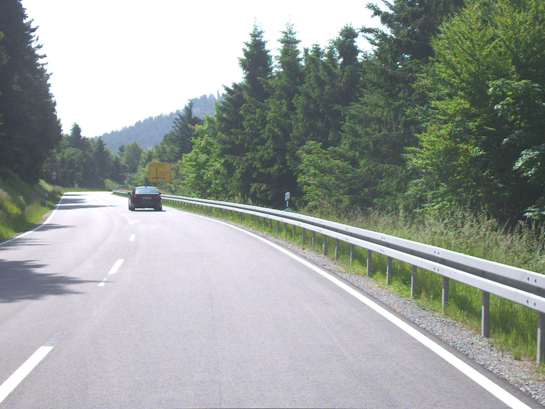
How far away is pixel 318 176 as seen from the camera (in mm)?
67376

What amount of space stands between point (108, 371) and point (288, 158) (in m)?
65.8

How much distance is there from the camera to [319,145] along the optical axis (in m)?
66.3

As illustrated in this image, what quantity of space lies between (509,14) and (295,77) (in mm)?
44362

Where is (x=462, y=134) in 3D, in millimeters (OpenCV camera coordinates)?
(5301, -1941, 32633)

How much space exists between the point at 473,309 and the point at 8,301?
20.3 feet

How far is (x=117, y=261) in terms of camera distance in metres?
23.1

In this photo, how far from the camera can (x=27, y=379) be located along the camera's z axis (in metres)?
9.17

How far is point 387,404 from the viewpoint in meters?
8.14

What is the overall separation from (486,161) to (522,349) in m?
22.0

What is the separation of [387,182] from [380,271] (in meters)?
29.2

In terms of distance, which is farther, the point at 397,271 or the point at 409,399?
the point at 397,271

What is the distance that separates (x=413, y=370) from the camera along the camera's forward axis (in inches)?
387

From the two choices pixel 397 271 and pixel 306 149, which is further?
pixel 306 149

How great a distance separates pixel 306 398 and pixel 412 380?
1.20m

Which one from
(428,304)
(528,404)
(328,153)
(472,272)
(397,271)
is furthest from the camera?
(328,153)

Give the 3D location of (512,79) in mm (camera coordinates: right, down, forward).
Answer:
(6379, -3295, 31011)

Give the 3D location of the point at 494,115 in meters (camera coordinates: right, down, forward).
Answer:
(6.25, -2.50, 32.90)

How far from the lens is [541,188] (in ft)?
108

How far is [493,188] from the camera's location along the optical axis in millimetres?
33936

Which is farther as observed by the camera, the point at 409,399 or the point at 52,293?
the point at 52,293

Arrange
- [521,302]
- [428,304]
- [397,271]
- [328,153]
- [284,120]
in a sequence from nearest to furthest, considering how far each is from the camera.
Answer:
[521,302] < [428,304] < [397,271] < [328,153] < [284,120]

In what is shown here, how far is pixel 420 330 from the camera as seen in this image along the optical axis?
485 inches
